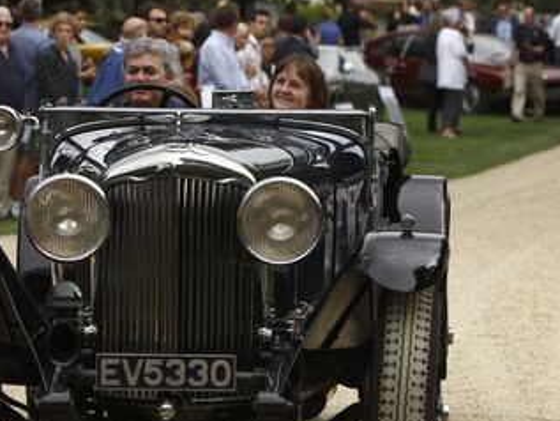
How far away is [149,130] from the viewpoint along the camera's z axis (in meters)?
7.76

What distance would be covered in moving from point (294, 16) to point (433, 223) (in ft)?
45.1

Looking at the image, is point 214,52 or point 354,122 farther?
point 214,52

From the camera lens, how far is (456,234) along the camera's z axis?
17573 mm

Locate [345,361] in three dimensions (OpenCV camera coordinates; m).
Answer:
(0.23, 0.53, 7.31)

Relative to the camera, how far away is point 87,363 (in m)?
7.11

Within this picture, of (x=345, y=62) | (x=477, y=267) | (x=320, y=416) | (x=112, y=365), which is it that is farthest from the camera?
(x=345, y=62)

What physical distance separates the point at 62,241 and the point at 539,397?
3.81 metres

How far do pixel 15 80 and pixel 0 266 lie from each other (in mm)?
10701

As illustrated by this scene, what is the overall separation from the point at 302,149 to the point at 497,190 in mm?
14602

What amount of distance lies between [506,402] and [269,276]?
123 inches

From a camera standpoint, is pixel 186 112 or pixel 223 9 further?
pixel 223 9

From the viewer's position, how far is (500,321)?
498 inches

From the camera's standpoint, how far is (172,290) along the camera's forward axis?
6974 mm

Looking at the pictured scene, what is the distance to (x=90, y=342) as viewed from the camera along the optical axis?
7.09 metres

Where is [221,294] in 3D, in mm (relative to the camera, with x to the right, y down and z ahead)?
(-196, 282, 7024)

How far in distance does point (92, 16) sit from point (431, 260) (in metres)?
30.6

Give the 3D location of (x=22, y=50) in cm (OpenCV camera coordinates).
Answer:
(-221, -137, 1797)

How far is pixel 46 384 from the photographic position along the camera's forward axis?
714cm

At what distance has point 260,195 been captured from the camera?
687cm

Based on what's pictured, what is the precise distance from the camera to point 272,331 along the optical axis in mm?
7107

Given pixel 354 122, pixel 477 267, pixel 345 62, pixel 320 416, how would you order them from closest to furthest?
pixel 354 122 < pixel 320 416 < pixel 477 267 < pixel 345 62
